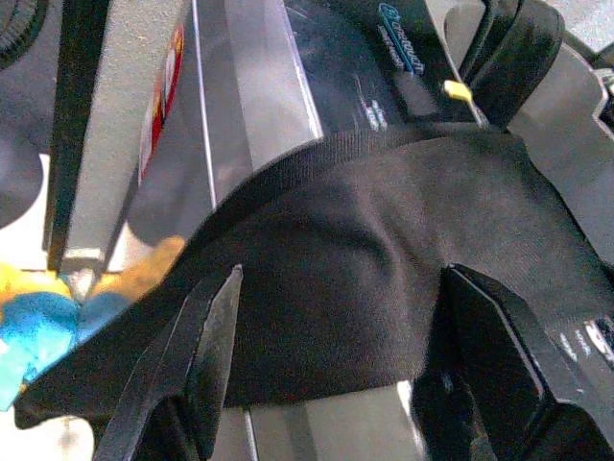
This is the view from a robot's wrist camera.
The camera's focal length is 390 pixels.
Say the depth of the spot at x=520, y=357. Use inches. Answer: The camera is 2.9 inches from the spot at x=520, y=357.
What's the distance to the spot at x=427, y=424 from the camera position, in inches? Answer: The camera is 3.6 inches from the spot at x=427, y=424.
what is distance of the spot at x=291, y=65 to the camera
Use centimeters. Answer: Around 15.2 centimeters.
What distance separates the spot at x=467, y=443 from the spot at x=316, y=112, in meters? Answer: Looks like 0.111 meters.
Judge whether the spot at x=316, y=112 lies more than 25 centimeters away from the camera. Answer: Nope
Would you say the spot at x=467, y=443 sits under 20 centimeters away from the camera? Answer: Yep
